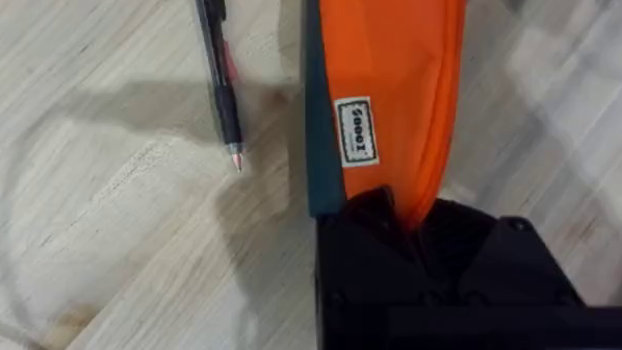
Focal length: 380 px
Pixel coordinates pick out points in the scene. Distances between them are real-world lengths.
> Any idea how far the spot at (476, 152) is from the spot at (302, 293)? No need to be exact.
0.16 m.
> Please tell me the depth of the spot at (476, 152) as seen from the camera. No need to be exact.
0.28 m.
> So how far away from us is the spot at (350, 188) in this picture? No need to be exact.
0.19 m.
> How far does the spot at (322, 321) lie from the point of view of this shot? No need to be exact.
0.12 m.
